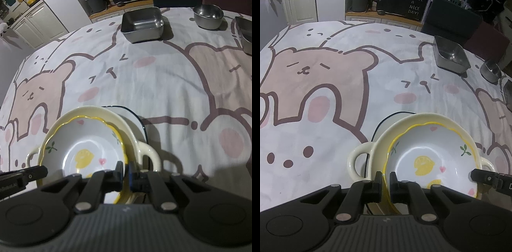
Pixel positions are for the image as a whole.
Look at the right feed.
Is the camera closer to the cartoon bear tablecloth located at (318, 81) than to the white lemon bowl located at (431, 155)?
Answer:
No
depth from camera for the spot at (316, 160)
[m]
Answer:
0.214 m or so.
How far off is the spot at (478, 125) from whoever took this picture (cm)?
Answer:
Looks like 29.9 cm.
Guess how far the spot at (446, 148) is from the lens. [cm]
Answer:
Around 21.5 cm.
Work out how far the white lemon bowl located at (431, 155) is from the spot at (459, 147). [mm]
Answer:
Estimated: 48 mm.
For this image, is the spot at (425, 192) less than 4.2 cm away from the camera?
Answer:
No
